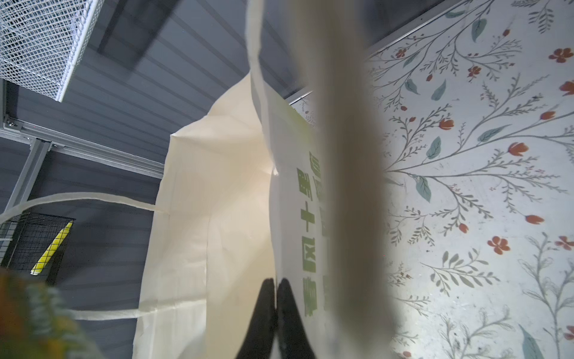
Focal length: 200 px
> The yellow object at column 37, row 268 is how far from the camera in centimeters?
45.6 cm
